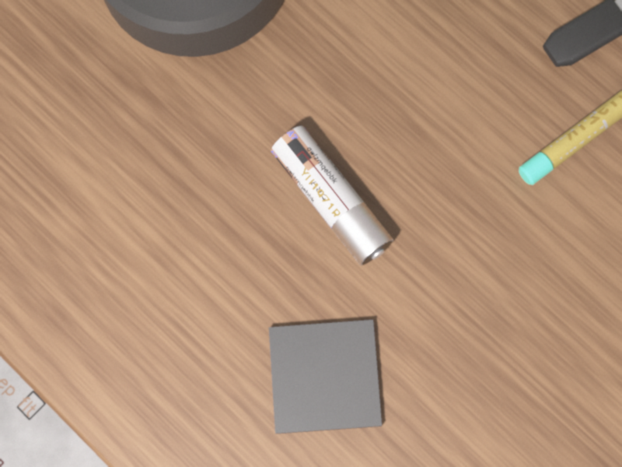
The distance of pixel (545, 83) from the tile at (324, 377) is about 17 centimeters.
The distance between the camera and pixel (545, 83) comes out to 53 centimeters.
From the viewpoint of this photo, the tile at (324, 377) is 50 centimeters away.
